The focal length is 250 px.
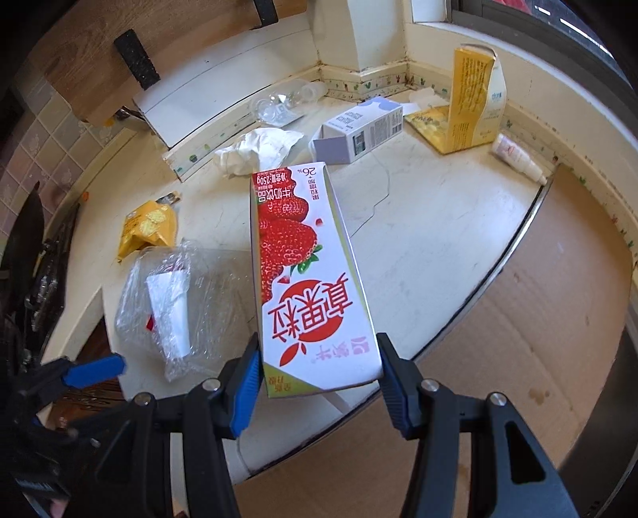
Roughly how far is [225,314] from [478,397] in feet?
0.622

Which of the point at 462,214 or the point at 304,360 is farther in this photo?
the point at 462,214

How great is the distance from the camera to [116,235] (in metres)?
0.274

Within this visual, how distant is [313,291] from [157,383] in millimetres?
178

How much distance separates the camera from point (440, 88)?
0.245m

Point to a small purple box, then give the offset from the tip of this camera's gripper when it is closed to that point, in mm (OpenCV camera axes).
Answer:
[359,132], offset (35, -165, 64)

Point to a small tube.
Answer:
(518,159)

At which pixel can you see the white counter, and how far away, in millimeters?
(418, 239), 173 millimeters

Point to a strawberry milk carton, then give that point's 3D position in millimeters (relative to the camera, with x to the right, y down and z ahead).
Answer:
(311, 279), at (-4, 2, 112)

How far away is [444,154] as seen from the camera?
204 millimetres

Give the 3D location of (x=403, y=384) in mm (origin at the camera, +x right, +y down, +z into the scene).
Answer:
(30, 40, 78)

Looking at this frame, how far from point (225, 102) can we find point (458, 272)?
33.9 centimetres

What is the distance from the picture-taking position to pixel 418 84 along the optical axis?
0.268 meters

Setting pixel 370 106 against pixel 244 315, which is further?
pixel 370 106

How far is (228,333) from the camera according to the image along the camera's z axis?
6.84 inches

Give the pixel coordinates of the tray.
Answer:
(175,303)

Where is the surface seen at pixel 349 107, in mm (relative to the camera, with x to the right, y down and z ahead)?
(40, -218, 266)

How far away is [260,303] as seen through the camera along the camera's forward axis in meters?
0.109

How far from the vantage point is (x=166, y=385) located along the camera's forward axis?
0.165 metres

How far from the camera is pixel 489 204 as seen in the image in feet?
0.565

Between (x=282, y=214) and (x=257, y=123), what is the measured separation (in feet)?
0.811

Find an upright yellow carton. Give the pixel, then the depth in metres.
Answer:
(474, 107), 0.148 metres

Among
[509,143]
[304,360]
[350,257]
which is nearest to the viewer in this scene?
[304,360]
